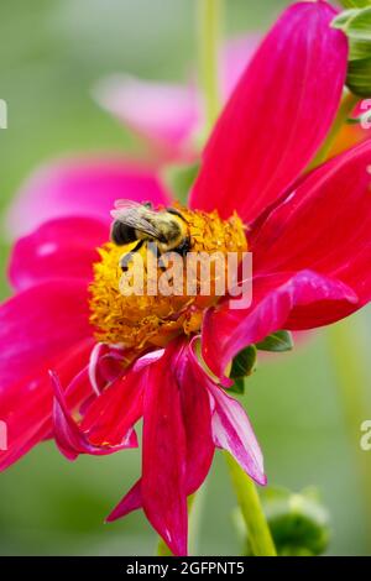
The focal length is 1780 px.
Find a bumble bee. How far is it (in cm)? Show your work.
Position in the image: (149, 228)
Edge pixels: (114, 220), (188, 236)
Size in pixels = sqrt((188 - 114)**2 + (236 - 220)**2) = 76 px
Actual size ~ 1.3 cm
Depth = focal length * actual size / size in pixels = 1780 * 1.3 / 76 = 30.4 cm
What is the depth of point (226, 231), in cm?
32.4
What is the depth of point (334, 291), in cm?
27.6
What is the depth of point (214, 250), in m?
0.32
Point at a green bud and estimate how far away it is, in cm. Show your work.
Position in the image: (293, 522)
Edge pixels: (236, 512), (329, 535)
Size in pixels = sqrt((329 - 236)**2 + (535 - 512)**2) = 96 px
Actual size ~ 1.7 cm
Depth = focal length * actual size / size in pixels = 1780 * 1.7 / 96 = 31.5 cm
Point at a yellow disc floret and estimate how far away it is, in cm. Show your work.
Position in the image: (160, 307)
Edge pixels: (95, 334), (243, 225)
Size in pixels = sqrt((243 - 95)**2 + (334 - 225)**2) = 184 px
Actual size ~ 3.3 cm
Depth = focal length * actual size / size in pixels = 1780 * 3.3 / 184 = 31.9 cm
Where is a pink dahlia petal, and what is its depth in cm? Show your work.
Position in the image: (166, 455)
Edge pixels: (171, 344), (176, 554)
Size in pixels = sqrt((176 - 171)**2 + (554 - 344)**2) = 210 px
Actual size ~ 3.4 cm
Depth = focal length * actual size / size in pixels = 1780 * 3.4 / 210 = 28.8 cm
